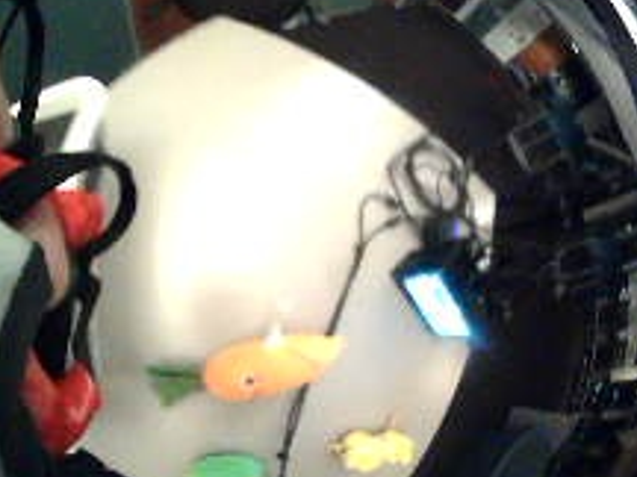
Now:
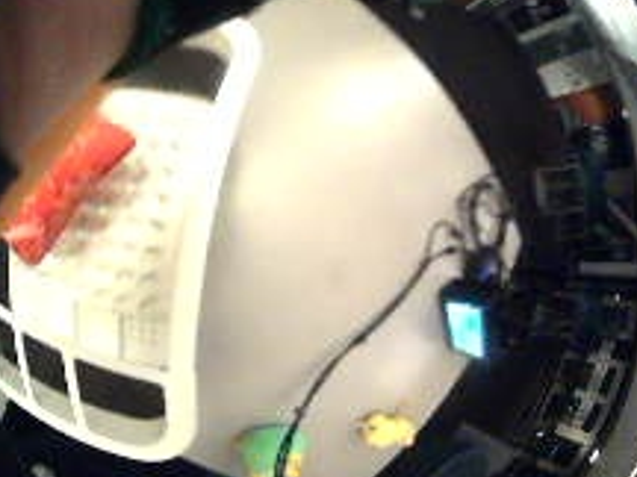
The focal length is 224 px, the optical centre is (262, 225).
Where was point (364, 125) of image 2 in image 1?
[262, 131]
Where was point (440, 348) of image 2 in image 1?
[421, 338]
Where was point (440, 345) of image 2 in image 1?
[420, 335]
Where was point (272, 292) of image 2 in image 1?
[190, 312]
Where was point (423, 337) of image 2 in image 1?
[393, 329]
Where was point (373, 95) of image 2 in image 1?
[270, 102]
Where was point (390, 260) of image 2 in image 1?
[319, 254]
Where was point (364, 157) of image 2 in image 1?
[265, 160]
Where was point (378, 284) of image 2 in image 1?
[311, 282]
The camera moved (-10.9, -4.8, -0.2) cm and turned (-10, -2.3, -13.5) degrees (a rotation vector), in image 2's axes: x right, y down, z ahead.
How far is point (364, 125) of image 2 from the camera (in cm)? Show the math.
In image 1: (262, 131)
Lens distortion: too large to triangulate
Estimated depth ≈ 32.8 cm
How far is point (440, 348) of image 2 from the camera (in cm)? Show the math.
In image 1: (421, 338)
Lens distortion: too large to triangulate
Estimated depth ≈ 30.6 cm
